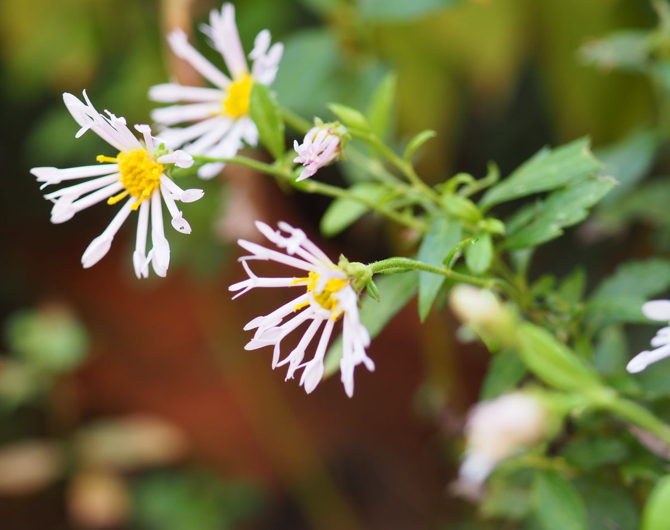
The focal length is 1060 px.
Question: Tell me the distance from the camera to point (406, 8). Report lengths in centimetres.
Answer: 21.2 cm

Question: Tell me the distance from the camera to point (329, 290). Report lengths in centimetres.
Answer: 14.0 cm

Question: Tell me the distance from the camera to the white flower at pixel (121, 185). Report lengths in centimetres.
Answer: 15.3 cm

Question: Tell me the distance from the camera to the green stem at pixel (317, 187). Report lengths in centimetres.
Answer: 15.9 cm

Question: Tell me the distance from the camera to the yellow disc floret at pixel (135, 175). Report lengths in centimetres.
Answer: 15.3 cm

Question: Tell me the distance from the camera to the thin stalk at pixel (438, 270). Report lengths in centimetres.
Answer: 14.1 cm

